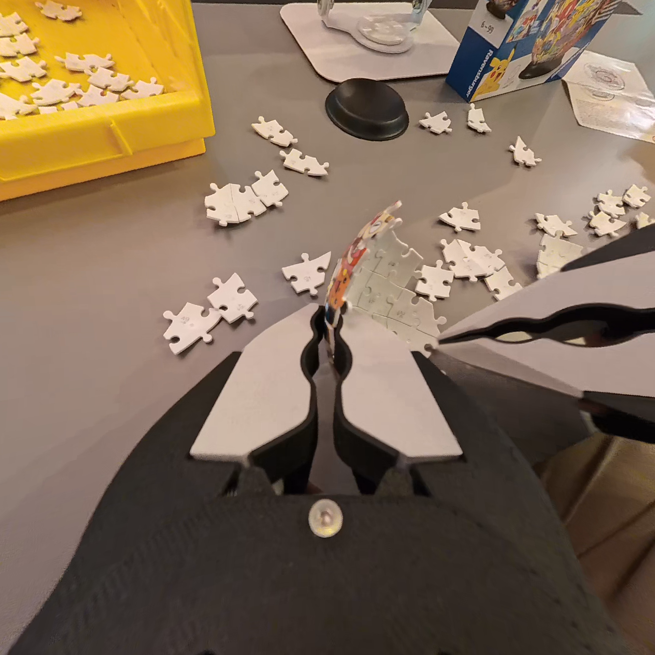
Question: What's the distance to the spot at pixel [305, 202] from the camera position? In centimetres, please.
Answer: 23.6 cm

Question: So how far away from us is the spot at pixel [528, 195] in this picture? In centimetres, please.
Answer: 28.0 cm

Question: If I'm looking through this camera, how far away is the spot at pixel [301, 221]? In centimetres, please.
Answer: 22.8 cm

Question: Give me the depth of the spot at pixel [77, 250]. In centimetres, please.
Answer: 19.1 cm

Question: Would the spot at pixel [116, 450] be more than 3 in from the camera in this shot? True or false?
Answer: true

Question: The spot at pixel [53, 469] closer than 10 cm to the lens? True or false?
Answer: false

